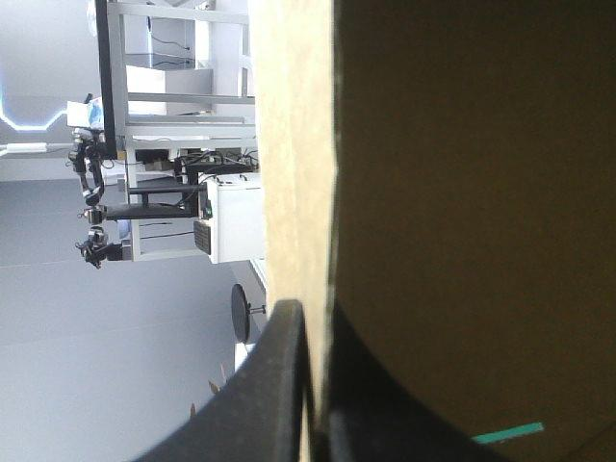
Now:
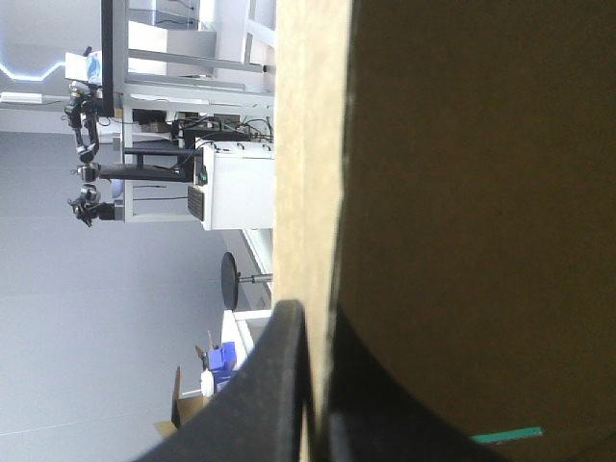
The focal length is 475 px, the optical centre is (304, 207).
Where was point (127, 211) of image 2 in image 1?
[135, 250]
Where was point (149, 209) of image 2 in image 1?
[157, 246]
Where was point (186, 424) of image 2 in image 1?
on the gripper
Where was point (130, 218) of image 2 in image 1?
[138, 256]
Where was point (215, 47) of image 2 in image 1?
[212, 84]
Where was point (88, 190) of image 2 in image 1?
[95, 232]
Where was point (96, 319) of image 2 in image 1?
[109, 361]
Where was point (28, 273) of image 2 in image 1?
[39, 320]
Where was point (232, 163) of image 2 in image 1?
[236, 194]
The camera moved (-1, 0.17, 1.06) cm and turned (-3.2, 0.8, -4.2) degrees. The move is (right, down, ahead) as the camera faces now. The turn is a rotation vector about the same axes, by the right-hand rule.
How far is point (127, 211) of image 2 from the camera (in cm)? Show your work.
Same point in image 1: (135, 250)
Lens distortion: small
Corrected for the turn = (135, 250) rotated by (3.2, -0.8, 4.2) degrees = (126, 211)
Shift in x = 126 - 127 = -1 px, too small to triangulate
Depth by eye: about 377.3 cm
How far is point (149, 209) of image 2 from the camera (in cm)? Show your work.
Same point in image 1: (157, 246)
Lens distortion: small
Corrected for the turn = (157, 246) rotated by (3.2, -0.8, 4.2) degrees = (149, 208)
Shift in y = 208 - 209 = -1 px, too small to triangulate
Depth by eye: about 387.6 cm
